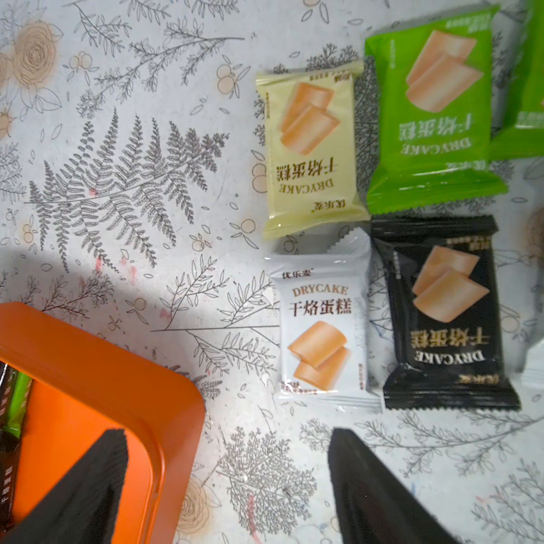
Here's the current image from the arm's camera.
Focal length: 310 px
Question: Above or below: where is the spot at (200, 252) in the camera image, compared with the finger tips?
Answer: Above.

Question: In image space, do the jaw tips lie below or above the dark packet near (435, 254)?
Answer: Below.

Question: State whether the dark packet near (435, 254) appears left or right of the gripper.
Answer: Right.

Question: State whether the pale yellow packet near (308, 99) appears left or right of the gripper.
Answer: Right.

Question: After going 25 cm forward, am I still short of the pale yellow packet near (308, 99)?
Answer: No.

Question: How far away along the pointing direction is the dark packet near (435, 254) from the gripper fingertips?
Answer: 68 mm.

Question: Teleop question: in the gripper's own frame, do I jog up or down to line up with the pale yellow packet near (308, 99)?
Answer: Up.

